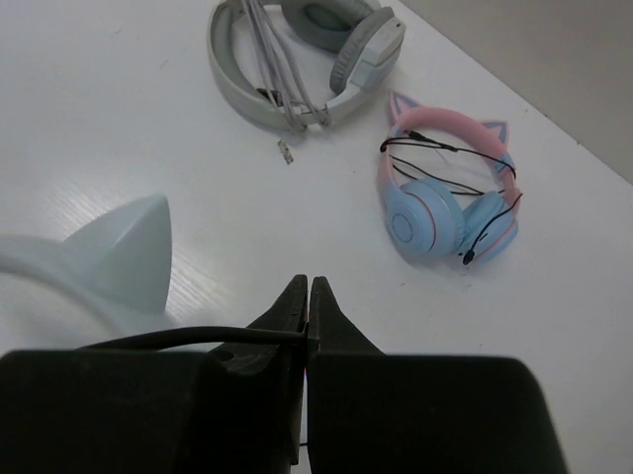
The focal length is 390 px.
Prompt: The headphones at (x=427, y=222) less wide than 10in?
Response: Yes.

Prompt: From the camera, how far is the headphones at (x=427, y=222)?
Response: 15.5in.

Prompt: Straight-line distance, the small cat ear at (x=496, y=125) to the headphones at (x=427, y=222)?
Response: 8.5in.

